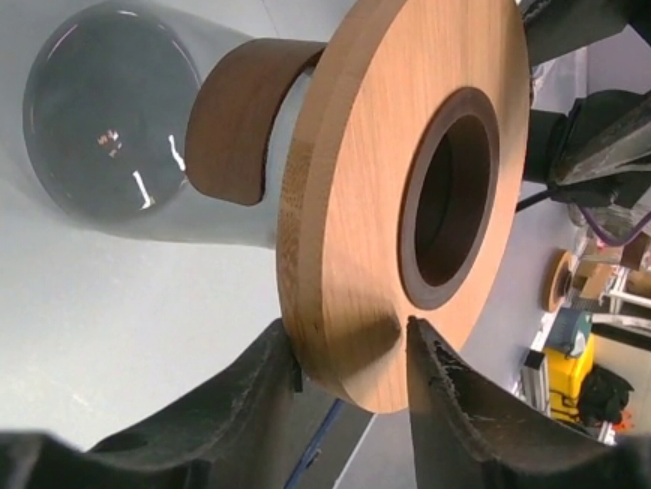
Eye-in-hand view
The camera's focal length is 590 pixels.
So which is further, point (179, 170) or point (50, 447)?
1: point (179, 170) 2: point (50, 447)
1
If you stretched a string from point (227, 20) straight to point (279, 6), how long would it be?
1: 12 mm 2: 36 mm 3: 7 mm 4: 20 mm
2
Point (146, 441) and point (30, 231): which is further from the camera?
1: point (30, 231) 2: point (146, 441)
1
Along the viewing direction, how far away is point (186, 227)?
1: 275 mm 2: 411 mm 3: 184 mm
1
For this image, is point (227, 20) less than 500 mm away from the camera?
1: Yes 2: No
1
Say the depth of point (279, 6).
1: 292 mm 2: 132 mm 3: 196 mm 4: 435 mm
1
